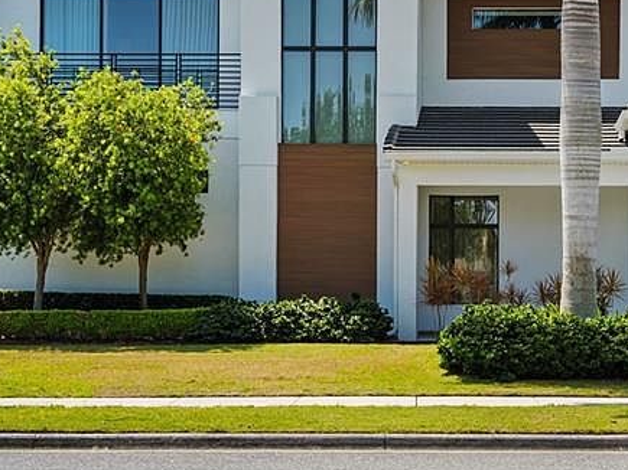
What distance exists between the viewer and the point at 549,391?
15.1m

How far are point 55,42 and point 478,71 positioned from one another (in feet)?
26.4

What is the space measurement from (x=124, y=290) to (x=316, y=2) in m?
6.46

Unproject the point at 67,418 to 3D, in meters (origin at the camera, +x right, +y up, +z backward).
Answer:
(-2.49, -1.86, -13.62)

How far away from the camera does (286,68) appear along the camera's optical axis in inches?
921

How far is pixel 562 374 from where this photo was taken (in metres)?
15.7

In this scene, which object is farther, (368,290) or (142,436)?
(368,290)

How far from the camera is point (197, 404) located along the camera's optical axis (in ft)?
49.0

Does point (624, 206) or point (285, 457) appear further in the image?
point (624, 206)

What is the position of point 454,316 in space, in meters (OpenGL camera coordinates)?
(2.48, -1.45, -22.75)

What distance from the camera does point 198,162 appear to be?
73.4 feet

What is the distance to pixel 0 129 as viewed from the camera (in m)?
22.2

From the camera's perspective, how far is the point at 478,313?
16.3 m

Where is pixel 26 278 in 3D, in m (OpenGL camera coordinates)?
(-5.32, -0.80, -24.87)

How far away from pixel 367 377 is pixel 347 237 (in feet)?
22.3

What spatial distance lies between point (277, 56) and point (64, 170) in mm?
4267

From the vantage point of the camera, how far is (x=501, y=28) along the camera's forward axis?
78.2 feet

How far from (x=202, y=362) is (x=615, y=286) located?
7.14m

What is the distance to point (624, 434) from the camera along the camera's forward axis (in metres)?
12.4

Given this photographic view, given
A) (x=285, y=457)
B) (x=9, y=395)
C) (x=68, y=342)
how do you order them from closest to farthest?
(x=285, y=457) → (x=9, y=395) → (x=68, y=342)

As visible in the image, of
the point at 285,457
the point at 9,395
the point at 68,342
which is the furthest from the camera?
the point at 68,342

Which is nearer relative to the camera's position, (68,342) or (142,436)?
(142,436)

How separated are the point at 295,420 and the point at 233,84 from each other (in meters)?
11.8
